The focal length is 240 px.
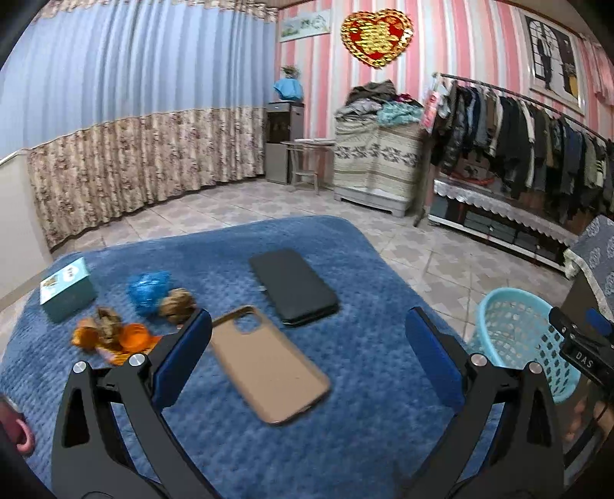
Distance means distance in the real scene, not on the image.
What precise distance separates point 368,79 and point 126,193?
106.02 inches

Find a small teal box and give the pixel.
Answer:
[67,290]

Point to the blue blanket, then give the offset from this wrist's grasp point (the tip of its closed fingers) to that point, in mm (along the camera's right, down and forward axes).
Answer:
(365, 384), offset (58, 104, 70)

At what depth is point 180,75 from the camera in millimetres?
1684

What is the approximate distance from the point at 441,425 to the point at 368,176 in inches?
80.29

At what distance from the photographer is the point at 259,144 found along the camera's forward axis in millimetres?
2810

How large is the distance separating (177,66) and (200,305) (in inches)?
100.55

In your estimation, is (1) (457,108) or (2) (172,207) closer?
(1) (457,108)

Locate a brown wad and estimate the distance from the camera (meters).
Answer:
[177, 301], 0.242 meters

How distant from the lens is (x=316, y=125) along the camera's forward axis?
260.7 centimetres

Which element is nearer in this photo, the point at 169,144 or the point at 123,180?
the point at 123,180

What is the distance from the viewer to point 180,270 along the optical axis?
13.68 inches

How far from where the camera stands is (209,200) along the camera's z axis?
2.227 metres

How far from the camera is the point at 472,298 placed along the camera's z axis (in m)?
1.021

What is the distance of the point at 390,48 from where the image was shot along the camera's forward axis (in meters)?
1.705

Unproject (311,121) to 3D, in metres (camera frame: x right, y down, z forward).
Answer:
(0.050, -1.486, 2.620)

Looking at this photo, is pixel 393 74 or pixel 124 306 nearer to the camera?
pixel 124 306

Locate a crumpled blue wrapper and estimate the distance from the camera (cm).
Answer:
(148, 290), 23.9 cm

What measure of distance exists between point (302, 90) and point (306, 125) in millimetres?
462

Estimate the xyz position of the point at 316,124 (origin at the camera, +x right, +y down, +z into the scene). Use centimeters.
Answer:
(10.9, -143.2, 260.3)

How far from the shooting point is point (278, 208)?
205.5 cm

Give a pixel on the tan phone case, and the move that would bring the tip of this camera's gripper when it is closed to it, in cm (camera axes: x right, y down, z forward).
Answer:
[269,365], offset (-3.8, 8.9, 8.8)

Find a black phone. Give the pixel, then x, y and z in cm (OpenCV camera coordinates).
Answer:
(294, 286), at (-1.7, 5.6, 31.3)
